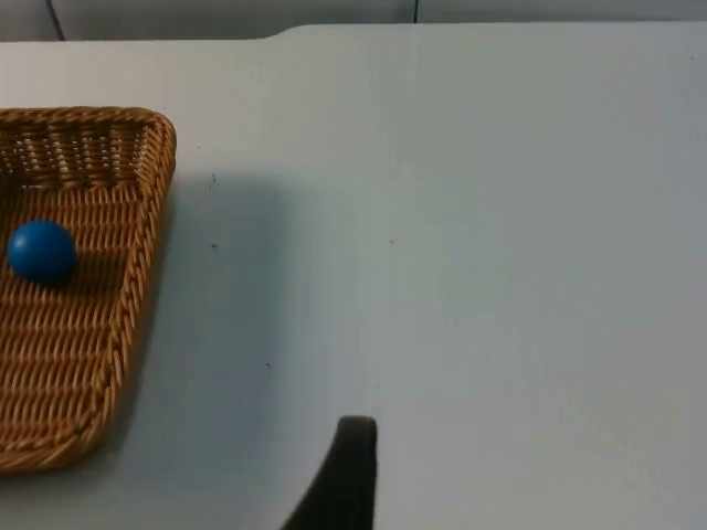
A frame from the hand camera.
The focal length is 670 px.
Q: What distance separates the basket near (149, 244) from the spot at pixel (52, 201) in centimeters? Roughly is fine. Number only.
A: 15
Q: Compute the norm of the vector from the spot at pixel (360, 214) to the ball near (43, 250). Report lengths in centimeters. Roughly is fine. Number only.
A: 24
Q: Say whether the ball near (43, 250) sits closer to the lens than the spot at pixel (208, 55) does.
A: Yes
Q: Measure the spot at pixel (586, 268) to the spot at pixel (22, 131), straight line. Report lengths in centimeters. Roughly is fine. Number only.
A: 45
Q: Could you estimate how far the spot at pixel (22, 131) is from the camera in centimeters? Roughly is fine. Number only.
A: 53
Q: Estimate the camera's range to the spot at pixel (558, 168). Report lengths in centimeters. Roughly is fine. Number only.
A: 58
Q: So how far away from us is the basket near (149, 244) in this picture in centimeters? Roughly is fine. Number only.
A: 45
